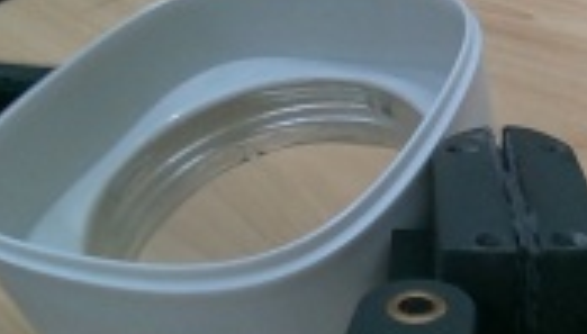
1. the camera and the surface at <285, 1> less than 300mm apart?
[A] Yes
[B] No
A
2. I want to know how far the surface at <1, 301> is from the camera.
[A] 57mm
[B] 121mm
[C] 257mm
C
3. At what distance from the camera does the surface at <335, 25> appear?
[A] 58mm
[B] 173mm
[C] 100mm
B
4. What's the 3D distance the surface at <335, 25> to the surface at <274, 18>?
15mm.
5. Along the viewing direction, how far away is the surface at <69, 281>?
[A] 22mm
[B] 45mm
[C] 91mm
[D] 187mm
C
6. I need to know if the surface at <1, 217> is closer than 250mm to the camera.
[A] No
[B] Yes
B
